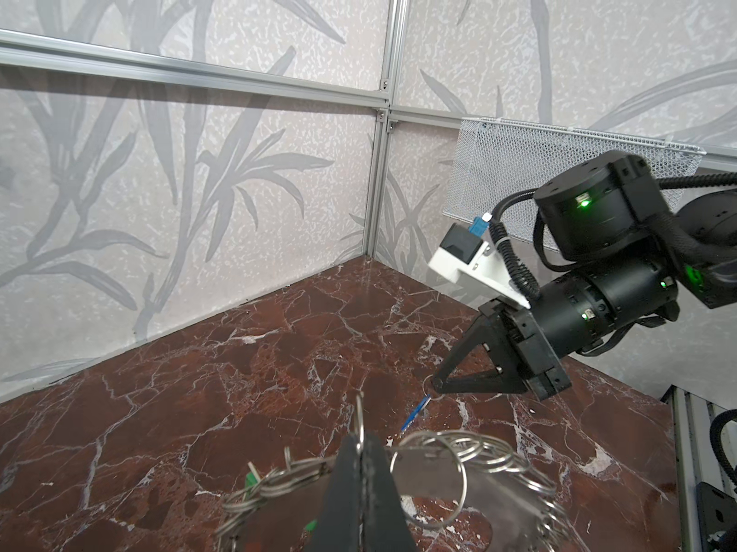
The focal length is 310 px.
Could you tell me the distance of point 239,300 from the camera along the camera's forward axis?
26.24 inches

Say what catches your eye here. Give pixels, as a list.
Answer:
- keyring (505,511)

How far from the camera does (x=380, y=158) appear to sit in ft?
2.756

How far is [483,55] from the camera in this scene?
2.101 feet

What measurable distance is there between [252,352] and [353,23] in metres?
0.656

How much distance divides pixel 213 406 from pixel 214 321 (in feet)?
0.628

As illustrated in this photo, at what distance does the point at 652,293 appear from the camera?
243 millimetres

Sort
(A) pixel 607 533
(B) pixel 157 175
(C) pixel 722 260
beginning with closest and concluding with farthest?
(C) pixel 722 260, (A) pixel 607 533, (B) pixel 157 175

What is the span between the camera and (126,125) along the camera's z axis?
42.9 cm

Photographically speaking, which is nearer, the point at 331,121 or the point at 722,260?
the point at 722,260

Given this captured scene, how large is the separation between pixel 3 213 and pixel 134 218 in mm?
134

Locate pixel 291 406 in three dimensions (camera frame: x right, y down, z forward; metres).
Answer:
(-0.113, 0.177, 0.447)

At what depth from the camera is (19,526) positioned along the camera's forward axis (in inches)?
11.60

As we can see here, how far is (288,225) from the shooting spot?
71.4 centimetres

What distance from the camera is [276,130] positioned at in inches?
23.98

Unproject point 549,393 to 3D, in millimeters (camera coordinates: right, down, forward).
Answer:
(140, 85, 243)

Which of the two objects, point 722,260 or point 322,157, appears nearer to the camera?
point 722,260

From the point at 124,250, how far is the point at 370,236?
60.6 cm
